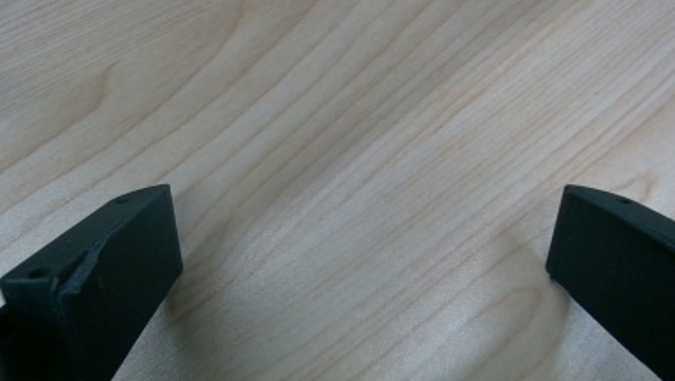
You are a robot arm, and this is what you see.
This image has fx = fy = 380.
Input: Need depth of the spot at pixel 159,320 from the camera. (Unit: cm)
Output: Along the camera's viewing axis, the spot at pixel 159,320 is 8.7 centimetres out.
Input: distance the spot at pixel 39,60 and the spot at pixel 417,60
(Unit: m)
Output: The segment joining the spot at pixel 39,60 and the spot at pixel 417,60 has a length of 0.120 metres.
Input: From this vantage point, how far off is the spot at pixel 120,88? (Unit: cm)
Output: Along the camera's viewing axis, the spot at pixel 120,88 is 11.6 centimetres out.
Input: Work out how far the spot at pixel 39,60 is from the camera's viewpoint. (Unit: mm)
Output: The spot at pixel 39,60 lies at roughly 121 millimetres from the camera.
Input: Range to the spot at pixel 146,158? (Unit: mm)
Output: The spot at pixel 146,158 is at a depth of 105 millimetres.
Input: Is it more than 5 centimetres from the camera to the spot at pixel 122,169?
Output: Yes
